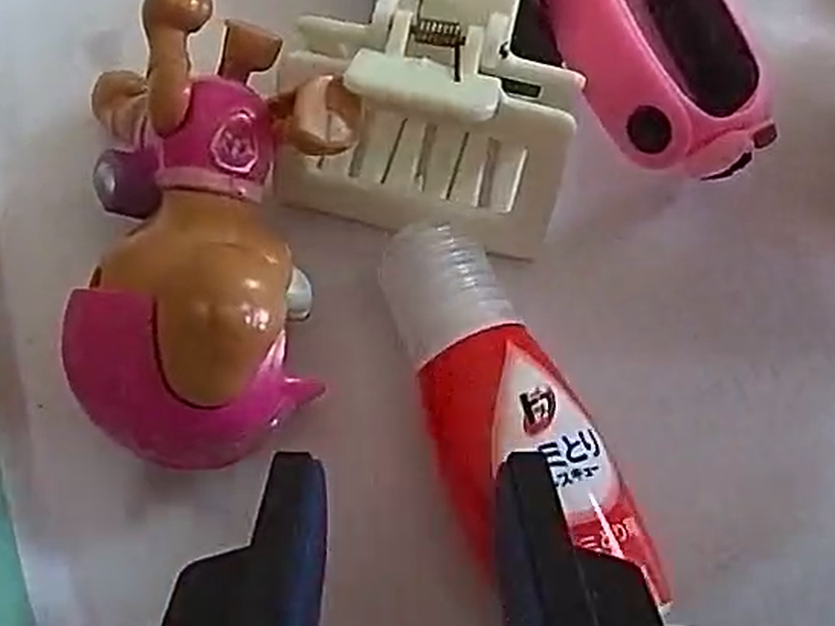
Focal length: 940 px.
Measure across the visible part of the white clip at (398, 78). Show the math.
Physical size ≈ 4.8 cm
Edges: (286, 53), (575, 119)
Size in pixels = √((575 − 286)² + (119 − 53)²) = 296 px
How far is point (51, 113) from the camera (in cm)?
18.6
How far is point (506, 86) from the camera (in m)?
0.15
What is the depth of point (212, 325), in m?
0.12
